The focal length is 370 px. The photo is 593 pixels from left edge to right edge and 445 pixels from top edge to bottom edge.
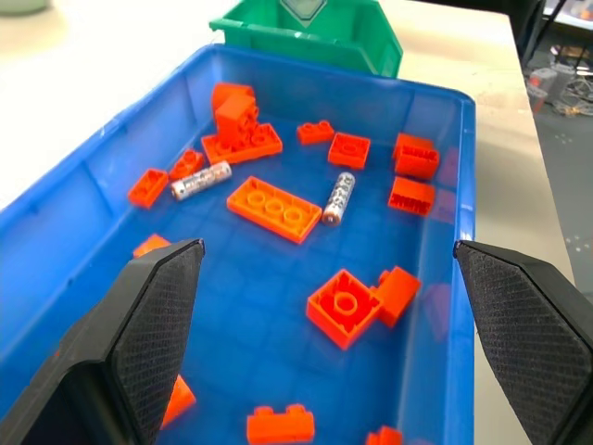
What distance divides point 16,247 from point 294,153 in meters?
0.202

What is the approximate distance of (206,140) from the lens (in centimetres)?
29.6

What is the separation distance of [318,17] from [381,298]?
0.322 meters

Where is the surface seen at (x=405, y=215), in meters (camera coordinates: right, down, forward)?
(0.080, -0.008, 0.266)

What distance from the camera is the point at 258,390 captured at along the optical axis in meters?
0.183

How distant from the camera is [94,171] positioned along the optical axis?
0.713ft

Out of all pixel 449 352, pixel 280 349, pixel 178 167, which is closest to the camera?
pixel 449 352

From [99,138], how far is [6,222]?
0.072 metres

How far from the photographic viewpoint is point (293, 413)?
16.5 cm

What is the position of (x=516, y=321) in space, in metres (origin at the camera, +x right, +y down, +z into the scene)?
(0.046, 0.020, 0.074)

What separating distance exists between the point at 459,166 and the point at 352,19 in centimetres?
24.1

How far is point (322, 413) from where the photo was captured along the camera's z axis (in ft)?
0.581

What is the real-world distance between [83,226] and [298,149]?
173 millimetres

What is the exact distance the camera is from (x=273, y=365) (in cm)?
19.2

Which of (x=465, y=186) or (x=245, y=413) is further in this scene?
(x=465, y=186)

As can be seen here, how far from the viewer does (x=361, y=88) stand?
29.7 cm

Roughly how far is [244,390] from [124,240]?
0.128 metres

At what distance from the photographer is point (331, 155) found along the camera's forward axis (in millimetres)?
290

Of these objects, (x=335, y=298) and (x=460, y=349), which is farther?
(x=335, y=298)

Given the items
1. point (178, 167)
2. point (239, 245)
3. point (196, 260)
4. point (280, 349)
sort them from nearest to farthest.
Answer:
point (196, 260) < point (280, 349) < point (239, 245) < point (178, 167)

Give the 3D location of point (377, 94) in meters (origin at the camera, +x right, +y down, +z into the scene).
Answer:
(0.066, -0.110, 0.297)

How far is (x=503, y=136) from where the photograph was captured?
14.13 inches
